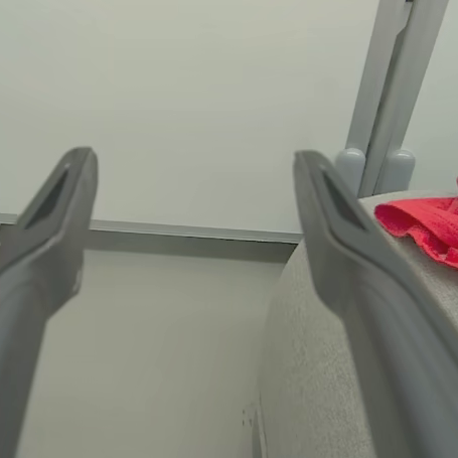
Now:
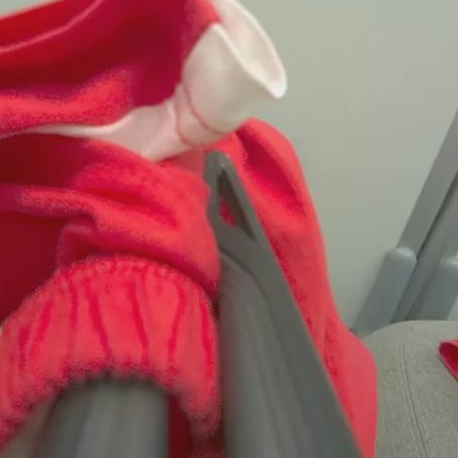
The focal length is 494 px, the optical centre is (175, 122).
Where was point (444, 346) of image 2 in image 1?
[378, 208]
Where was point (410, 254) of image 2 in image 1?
[358, 153]
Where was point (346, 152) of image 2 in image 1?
[283, 65]
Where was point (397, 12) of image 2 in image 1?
out of view
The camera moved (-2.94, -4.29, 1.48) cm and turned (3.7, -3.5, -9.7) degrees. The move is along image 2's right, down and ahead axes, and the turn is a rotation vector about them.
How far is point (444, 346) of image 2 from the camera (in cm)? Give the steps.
Same point in image 1: (378, 208)
Lens distortion: small
With the camera's turn undone = (378, 208) rotated by (-3.7, 3.5, 9.7) degrees = (397, 281)
Parallax in y = 281 − 346 = -65 px
Pixels from centre = 281 − 122 = 159 px
Depth = (focal length × move down − pixels from centre × move ahead) ÷ parallax = (494 × (-4.29) − 159 × 1.48) ÷ (-65) = (-2119.26 − 235.32) ÷ (-65) = -2354.58 ÷ (-65) = 36.2 cm
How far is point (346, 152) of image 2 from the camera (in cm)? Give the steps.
Same point in image 1: (283, 65)
Lens distortion: small
With the camera's turn undone = (283, 65) rotated by (-3.7, 3.5, 9.7) degrees = (320, 118)
Parallax in y = 118 − 152 = -34 px
Pixels from centre = 118 − 122 = -4 px
Depth = (focal length × move down − pixels from centre × move ahead) ÷ parallax = (494 × (-4.29) − (-4) × 1.48) ÷ (-34) = (-2119.26 − (-5.92)) ÷ (-34) = -2113.34 ÷ (-34) = 62.2 cm
